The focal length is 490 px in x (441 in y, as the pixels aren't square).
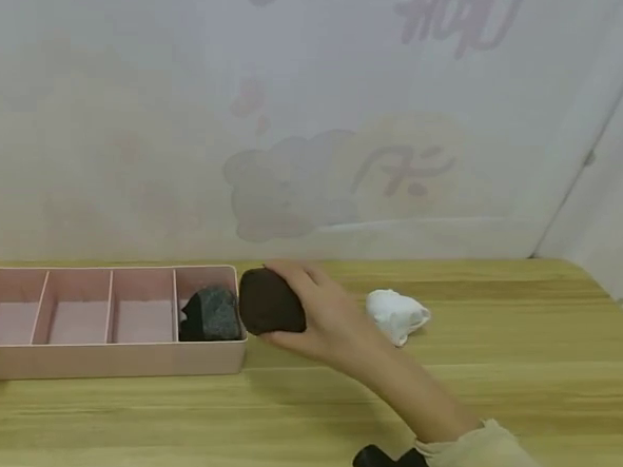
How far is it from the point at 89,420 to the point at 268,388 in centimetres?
19.7

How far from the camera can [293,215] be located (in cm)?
63.9

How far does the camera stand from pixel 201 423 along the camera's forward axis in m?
0.487

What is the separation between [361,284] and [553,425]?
250 mm

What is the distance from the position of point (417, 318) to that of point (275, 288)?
0.234m

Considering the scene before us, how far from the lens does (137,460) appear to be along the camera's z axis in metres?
0.433

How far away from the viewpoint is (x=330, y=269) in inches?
28.21

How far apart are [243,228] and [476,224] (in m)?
0.331

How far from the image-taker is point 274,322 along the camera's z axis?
17.45 inches

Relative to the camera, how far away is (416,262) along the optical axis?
0.760m

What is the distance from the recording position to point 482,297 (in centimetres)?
72.1

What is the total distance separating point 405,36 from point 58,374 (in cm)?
52.9

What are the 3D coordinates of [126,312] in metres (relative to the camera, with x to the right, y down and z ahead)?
(-0.216, 0.106, 0.556)

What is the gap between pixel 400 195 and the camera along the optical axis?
0.679 m

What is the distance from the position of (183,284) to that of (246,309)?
0.136m

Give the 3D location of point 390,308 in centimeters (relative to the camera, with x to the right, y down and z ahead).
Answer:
(8.6, 9.4, 60.3)

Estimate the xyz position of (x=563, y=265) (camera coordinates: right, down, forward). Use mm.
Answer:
(344, 49, 811)

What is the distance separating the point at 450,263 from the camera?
0.778 metres
